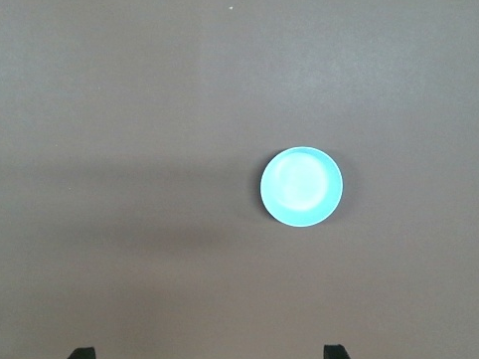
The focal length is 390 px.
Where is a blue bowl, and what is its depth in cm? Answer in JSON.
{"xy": [300, 186], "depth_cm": 60.3}
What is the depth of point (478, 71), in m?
0.55
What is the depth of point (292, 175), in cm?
60.0
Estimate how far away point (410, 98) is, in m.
0.57
